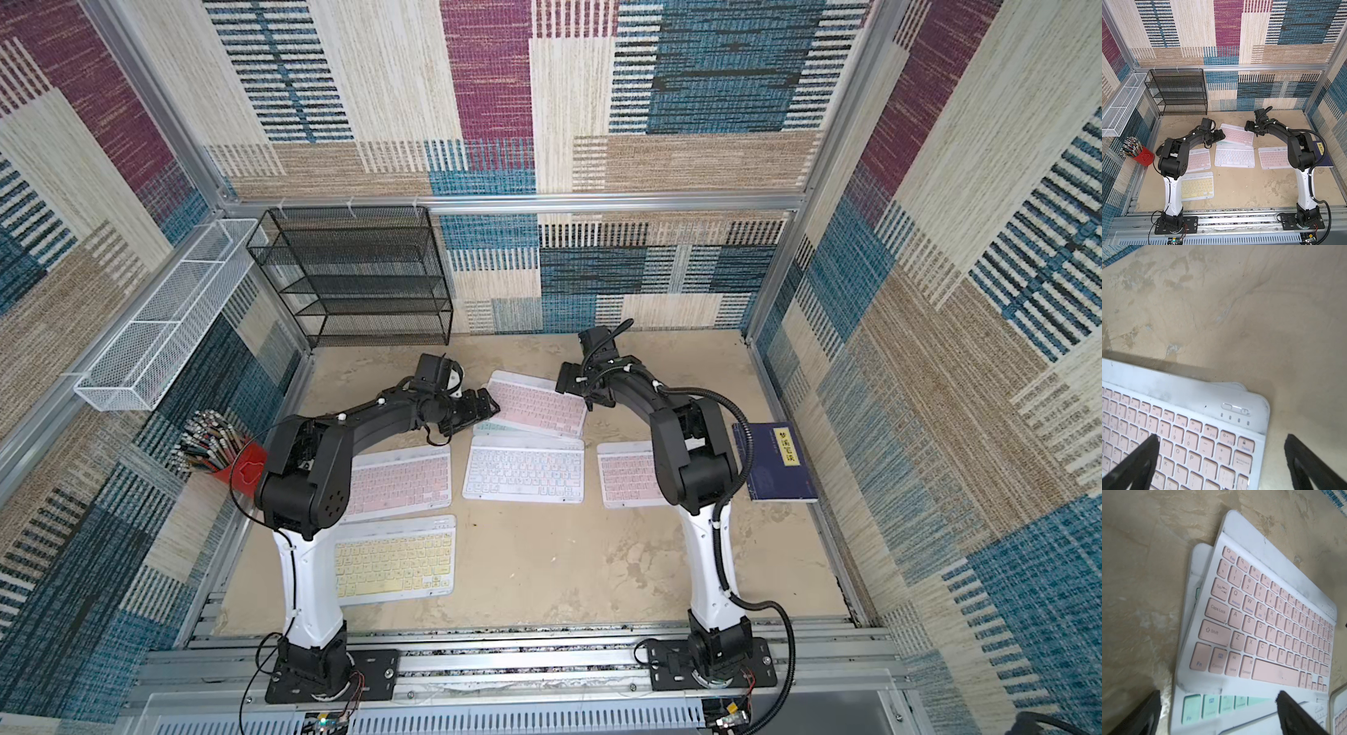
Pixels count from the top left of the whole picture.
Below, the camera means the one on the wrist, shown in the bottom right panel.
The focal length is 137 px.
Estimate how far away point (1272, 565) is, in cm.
15.3
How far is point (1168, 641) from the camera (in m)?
0.10
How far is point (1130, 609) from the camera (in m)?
0.09
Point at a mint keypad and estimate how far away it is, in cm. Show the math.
Pixel: (1211, 706)
Endpoints: (1209, 718), (1211, 694)
Apparent span = sqrt((1211 - 1209)^2 + (718 - 694)^2) = 24 px
Actual span ≈ 1.9 cm
Distance from the camera = focal length * actual span / apparent span = 137 * 1.9 / 24 = 10.8 cm
